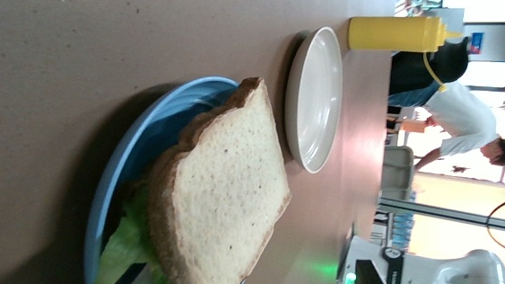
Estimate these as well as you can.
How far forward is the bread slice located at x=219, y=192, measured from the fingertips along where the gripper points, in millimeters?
45 mm
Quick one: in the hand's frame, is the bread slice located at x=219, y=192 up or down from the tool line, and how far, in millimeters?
up 26 mm
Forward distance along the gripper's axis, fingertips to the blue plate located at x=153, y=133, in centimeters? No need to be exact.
6 cm
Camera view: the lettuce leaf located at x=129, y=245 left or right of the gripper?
left
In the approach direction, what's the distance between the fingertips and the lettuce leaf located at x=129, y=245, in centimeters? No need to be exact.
1 cm
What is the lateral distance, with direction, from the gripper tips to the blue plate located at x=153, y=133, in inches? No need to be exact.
left 3 in
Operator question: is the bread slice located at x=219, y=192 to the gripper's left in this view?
yes
